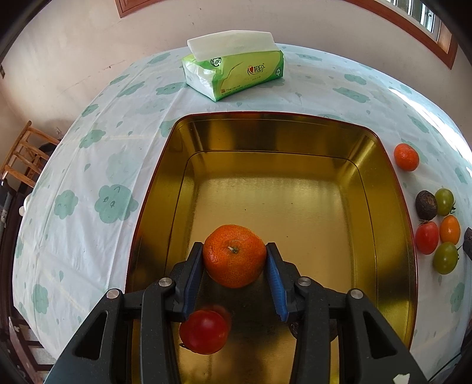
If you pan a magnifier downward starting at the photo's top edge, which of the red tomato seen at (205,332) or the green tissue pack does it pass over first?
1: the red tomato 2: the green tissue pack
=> 2
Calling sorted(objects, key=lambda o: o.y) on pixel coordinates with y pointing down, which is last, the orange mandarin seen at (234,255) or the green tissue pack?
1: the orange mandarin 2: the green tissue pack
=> 1
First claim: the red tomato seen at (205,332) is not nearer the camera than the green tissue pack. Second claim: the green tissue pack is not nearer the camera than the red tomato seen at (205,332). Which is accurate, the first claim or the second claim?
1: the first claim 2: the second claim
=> 2
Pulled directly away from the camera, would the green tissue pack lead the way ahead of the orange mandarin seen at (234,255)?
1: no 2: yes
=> 2
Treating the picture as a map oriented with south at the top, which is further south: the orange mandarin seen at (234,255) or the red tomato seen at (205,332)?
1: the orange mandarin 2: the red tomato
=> 1
